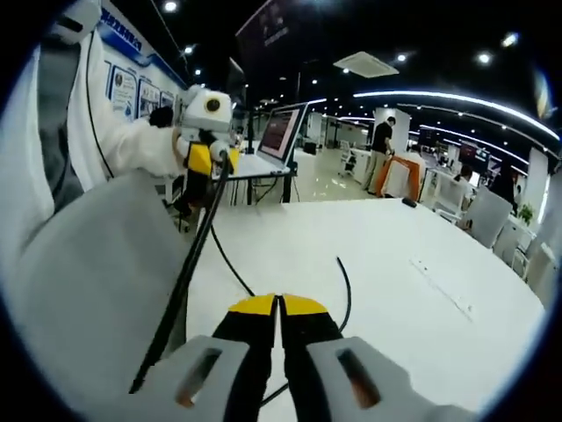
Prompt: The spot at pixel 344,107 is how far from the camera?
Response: 4.95 metres.

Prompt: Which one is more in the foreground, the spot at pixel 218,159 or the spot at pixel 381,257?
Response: The spot at pixel 218,159 is nearer.

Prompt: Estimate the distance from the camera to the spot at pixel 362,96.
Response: About 4.31 metres.

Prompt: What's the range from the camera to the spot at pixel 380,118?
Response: Roughly 4.87 metres from the viewpoint.

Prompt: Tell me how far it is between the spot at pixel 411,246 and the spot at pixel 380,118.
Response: Estimated: 6.08 metres.

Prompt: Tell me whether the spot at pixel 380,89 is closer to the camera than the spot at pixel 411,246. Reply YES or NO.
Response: NO

